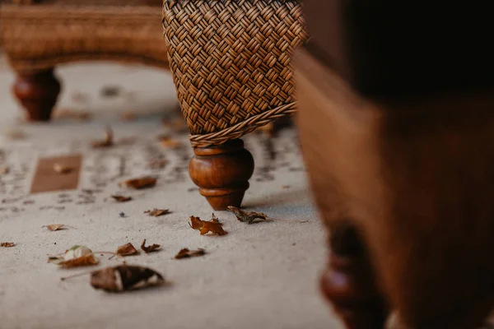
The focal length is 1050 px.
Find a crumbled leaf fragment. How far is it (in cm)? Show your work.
Position in the image: (125, 278)
Endpoints: (90, 280), (162, 276)
Size in the image = √((162 - 90)² + (280 - 276)²) = 72 px
Physical size ≈ 8.4 cm
Depth = focal length × physical size / size in the image = 1050 × 8.4 / 72 = 122.5 cm
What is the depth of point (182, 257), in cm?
132.5
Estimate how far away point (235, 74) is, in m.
1.378
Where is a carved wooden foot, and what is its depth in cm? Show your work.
Position in the image: (222, 173)
Endpoints: (218, 210), (225, 143)
Size in the image = √((225 - 218)² + (210 - 143)²) = 67 px
Physical size ≈ 9.3 cm
Depth = focal length × physical size / size in the image = 1050 × 9.3 / 67 = 145.7 cm
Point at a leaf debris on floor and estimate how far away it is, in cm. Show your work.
Position in the image: (207, 225)
Endpoints: (189, 222), (227, 232)
Size in the image = √((227 - 189)² + (232 - 222)²) = 39 px
Physical size ≈ 5.2 cm
Depth = focal length × physical size / size in the image = 1050 × 5.2 / 39 = 140.0 cm
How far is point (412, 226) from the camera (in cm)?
98.5
